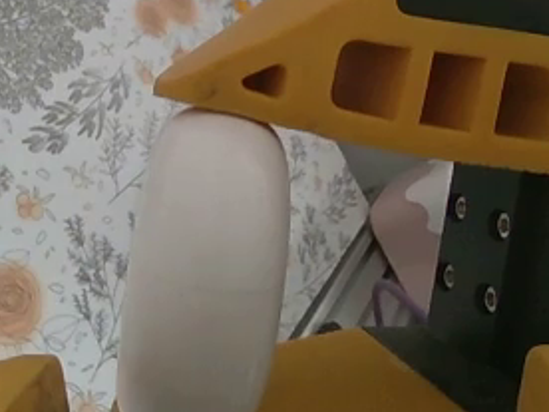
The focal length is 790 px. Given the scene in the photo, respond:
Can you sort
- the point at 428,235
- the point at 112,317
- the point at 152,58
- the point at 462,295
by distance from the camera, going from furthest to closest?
the point at 428,235 > the point at 152,58 > the point at 112,317 > the point at 462,295

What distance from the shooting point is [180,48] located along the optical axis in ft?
1.86

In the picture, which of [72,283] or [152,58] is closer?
[72,283]

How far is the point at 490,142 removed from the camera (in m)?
0.11

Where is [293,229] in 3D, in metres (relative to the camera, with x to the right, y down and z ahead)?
(0.015, 0.017, 0.621)

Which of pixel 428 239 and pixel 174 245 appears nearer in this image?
pixel 174 245

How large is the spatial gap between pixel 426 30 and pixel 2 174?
13.62 inches

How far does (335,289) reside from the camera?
0.65 m

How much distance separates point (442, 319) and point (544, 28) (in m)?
0.09

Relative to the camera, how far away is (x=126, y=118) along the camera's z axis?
50.1 centimetres

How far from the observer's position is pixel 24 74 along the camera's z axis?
17.36 inches

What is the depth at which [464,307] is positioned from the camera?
17.0 centimetres

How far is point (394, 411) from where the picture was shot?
13.6 cm

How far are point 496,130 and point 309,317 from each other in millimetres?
497

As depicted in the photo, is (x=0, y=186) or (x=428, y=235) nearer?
(x=0, y=186)

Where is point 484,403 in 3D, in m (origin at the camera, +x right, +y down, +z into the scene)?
(0.037, 0.035, 0.145)

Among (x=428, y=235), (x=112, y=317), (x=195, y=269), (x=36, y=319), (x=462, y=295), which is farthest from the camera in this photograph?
(x=428, y=235)

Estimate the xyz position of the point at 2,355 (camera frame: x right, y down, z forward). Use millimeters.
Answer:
(-129, 70, 385)

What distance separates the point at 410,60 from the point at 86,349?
1.158 feet

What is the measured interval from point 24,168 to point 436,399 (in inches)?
12.96

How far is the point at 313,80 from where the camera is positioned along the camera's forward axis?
4.22 inches

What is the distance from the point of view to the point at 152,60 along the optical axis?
1.763 feet
